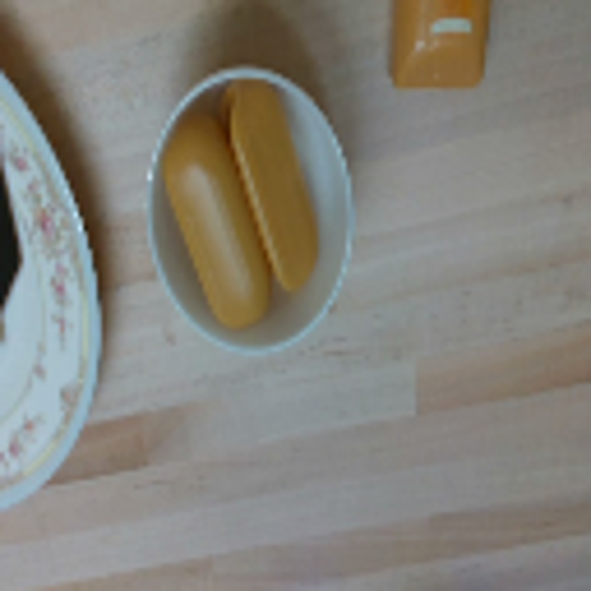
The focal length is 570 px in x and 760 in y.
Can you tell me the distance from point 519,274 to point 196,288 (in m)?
0.20

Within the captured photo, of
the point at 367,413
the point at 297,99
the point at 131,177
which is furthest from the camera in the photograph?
the point at 367,413

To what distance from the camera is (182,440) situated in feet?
1.36

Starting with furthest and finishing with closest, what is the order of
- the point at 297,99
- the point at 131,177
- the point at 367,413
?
1. the point at 367,413
2. the point at 131,177
3. the point at 297,99

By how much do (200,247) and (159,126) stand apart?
0.07m

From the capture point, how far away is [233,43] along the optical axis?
0.31 metres

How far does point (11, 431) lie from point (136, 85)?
0.21 m

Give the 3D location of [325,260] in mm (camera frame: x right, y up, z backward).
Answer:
(17, 14, -326)

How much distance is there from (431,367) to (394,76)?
0.15 metres

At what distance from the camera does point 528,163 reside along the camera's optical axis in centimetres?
34.0

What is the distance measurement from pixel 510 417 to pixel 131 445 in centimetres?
27.1

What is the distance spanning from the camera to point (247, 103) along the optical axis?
0.968 ft

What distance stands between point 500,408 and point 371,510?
0.11 m

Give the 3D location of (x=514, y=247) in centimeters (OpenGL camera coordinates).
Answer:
(13.7, 2.2, -35.9)

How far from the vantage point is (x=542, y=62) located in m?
0.32

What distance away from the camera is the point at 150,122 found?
0.33 metres

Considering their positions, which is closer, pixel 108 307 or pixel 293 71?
pixel 293 71

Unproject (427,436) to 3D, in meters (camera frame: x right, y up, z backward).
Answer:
(0.094, -0.077, -0.412)

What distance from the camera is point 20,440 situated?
408mm

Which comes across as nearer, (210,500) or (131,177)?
(131,177)

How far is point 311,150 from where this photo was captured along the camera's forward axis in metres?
0.32

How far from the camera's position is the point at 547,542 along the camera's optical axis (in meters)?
0.45
